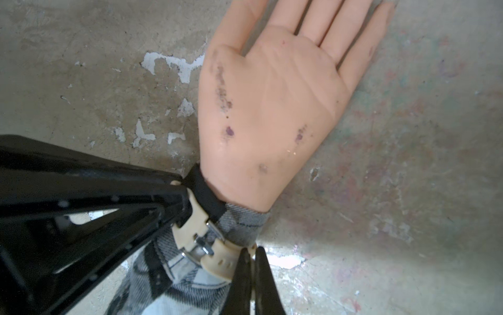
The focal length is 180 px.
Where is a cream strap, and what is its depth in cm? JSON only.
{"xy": [217, 261], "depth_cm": 9.2}
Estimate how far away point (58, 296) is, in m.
0.070
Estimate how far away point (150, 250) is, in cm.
9.9
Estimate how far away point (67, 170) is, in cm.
7.9
